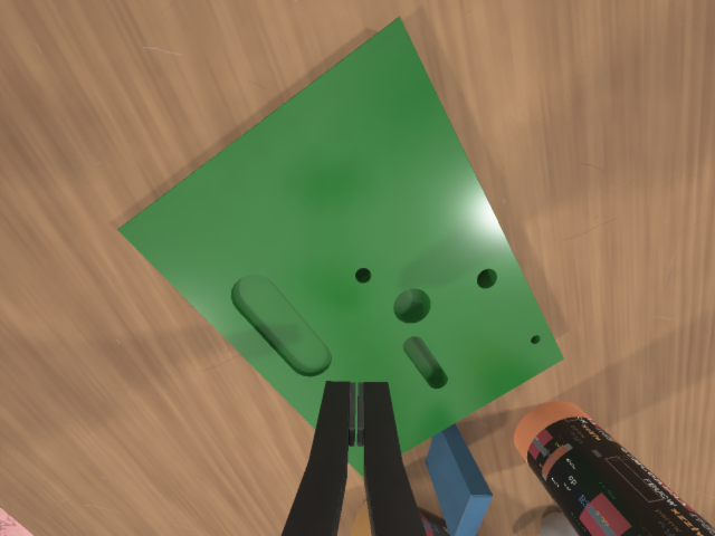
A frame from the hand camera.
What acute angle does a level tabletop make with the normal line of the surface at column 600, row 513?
0°
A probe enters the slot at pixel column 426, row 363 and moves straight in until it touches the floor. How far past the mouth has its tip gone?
0.9 centimetres
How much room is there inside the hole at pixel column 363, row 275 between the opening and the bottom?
1.2 centimetres
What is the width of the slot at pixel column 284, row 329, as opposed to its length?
2.5 centimetres
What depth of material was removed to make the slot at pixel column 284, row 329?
0.4 centimetres
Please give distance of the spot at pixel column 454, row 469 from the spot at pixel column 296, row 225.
18.0 centimetres
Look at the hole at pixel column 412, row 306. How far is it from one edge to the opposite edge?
2.2 centimetres
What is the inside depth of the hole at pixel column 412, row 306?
1.1 centimetres
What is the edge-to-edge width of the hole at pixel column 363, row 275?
0.9 centimetres
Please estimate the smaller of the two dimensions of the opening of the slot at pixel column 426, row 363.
1.3 centimetres
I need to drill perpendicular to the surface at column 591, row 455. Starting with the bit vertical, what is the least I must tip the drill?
90°
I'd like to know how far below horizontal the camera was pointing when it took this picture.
72°
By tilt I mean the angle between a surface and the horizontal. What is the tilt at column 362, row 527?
90°
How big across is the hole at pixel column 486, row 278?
1.2 centimetres
